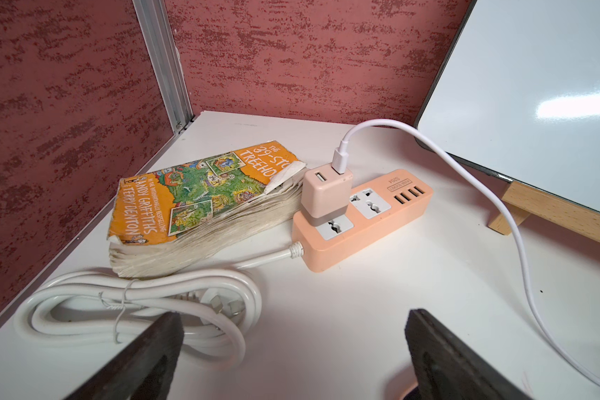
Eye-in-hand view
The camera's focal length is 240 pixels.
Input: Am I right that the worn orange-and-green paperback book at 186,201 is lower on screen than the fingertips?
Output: Nope.
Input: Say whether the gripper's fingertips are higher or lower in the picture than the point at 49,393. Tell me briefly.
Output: The gripper's fingertips are higher in the picture.
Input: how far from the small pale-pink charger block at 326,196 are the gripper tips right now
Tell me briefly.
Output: About 11.7 centimeters straight-line.
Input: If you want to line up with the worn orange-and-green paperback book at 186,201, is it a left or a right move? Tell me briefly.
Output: Left, judging by the image.
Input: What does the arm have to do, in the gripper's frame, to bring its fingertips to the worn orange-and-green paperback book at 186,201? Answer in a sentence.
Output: Shift 11.0 centimeters to the left, 3.3 centimeters down and 14.8 centimeters forward.
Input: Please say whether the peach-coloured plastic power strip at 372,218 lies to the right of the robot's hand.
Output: Yep.
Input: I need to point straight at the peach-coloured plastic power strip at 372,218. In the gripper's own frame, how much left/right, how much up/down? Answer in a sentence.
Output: The sideways and vertical offset from the gripper's axis to the peach-coloured plastic power strip at 372,218 is 7.6 centimeters to the right and 4.2 centimeters down.
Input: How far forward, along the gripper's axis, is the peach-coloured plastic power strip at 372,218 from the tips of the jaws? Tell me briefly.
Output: Roughly 13.1 centimeters ahead of the tips.
